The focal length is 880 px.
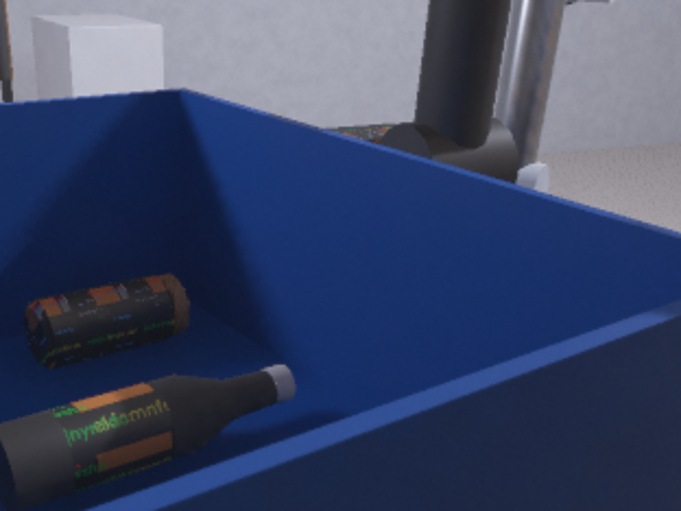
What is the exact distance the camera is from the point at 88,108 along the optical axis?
2.640 feet

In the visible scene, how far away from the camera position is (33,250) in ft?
2.65

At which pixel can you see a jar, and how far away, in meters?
[105,319], 0.757 meters

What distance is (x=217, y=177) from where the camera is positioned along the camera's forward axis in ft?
2.74

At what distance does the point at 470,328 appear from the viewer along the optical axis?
606 millimetres

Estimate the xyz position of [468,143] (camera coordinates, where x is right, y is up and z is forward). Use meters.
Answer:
(0.111, 0.098, 0.795)

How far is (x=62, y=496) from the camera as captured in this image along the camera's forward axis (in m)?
0.57

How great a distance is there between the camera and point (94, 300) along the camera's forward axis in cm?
76.0

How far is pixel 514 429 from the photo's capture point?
0.32 m

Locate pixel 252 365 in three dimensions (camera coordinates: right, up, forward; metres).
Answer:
(-0.080, -0.100, 0.787)

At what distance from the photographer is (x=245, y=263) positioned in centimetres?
82.1
